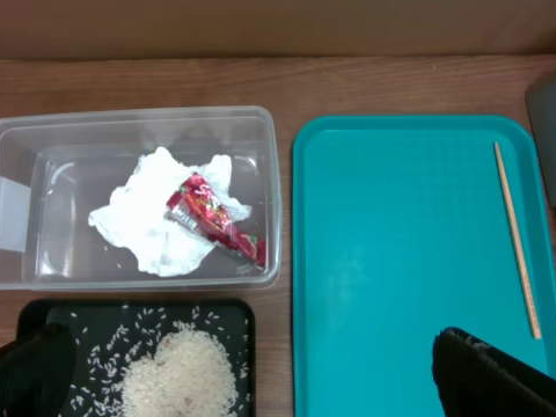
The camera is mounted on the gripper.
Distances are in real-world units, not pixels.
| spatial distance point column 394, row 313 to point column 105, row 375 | 35 centimetres. |
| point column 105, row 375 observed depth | 43 centimetres. |
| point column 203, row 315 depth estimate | 45 centimetres. |
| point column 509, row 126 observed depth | 50 centimetres. |
